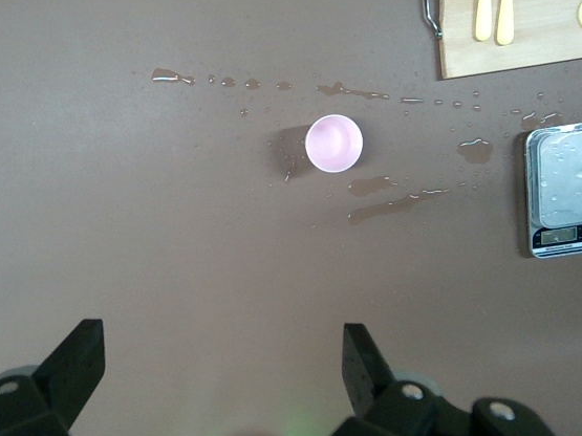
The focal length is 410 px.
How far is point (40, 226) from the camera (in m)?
0.647
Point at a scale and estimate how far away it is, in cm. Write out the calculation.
Position in the image: (553, 148)
Opposite edges: (553, 127), (553, 256)
Apparent size = 256 - 127 = 129 px
Physical size: about 20.2 cm
Depth = focal length * physical size / apparent size = 410 * 20.2 / 129 = 64.2 cm
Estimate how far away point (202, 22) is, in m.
0.596
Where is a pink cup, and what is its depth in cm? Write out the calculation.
Position in the image: (333, 143)
Opposite edges: (333, 114), (333, 172)
Apparent size = 172 - 114 = 58 px
Physical size: about 8.7 cm
Depth = focal length * physical size / apparent size = 410 * 8.7 / 58 = 61.5 cm
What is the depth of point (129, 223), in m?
0.646
